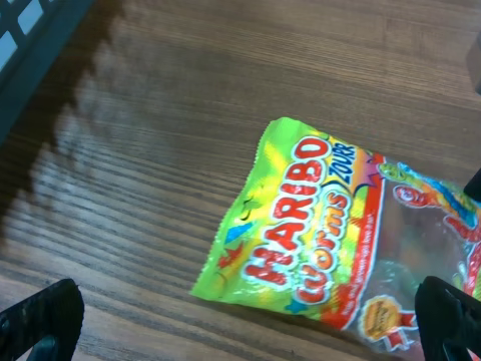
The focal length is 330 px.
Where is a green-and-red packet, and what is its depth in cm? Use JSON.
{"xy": [345, 226], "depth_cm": 17.3}
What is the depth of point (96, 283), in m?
0.188
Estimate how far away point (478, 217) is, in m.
0.199
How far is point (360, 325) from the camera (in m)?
0.165
